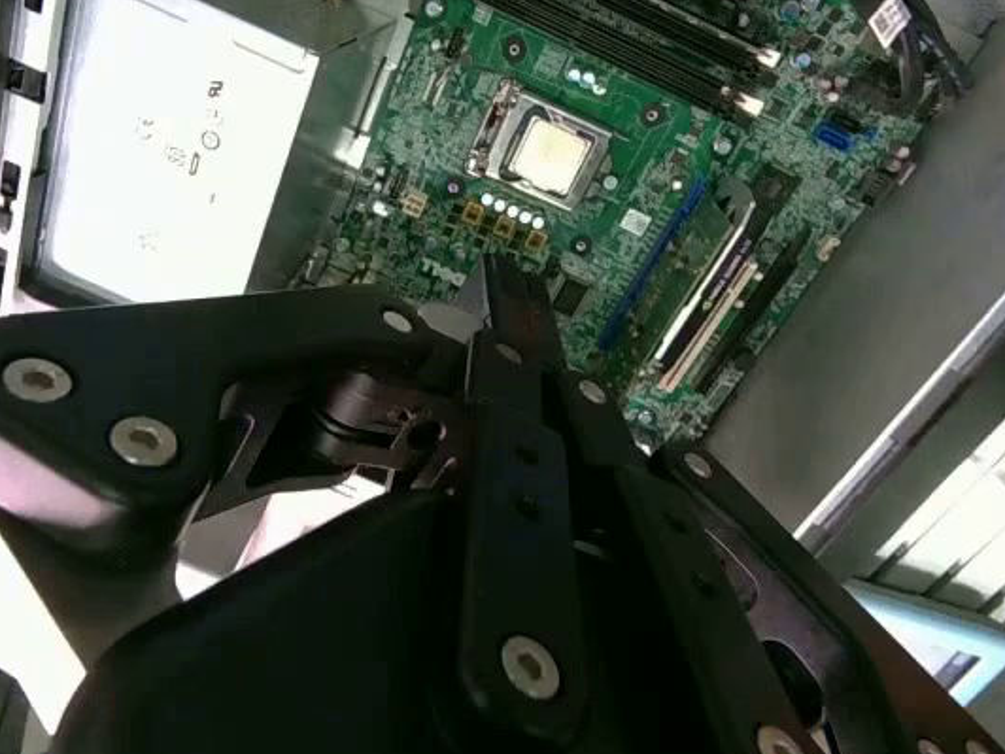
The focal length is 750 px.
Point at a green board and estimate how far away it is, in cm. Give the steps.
Location: (416, 246)
Edge pixels: (405, 57), (828, 258)
Span in the image = sqrt((828 - 405)^2 + (258 - 57)^2) = 468 px
Actual span: about 24.1 cm
Distance = focal length * actual span / span in the image = 750 * 24.1 / 468 = 38.6 cm
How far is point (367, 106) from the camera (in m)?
0.387
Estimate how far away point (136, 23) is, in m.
0.238
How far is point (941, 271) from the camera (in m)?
0.288
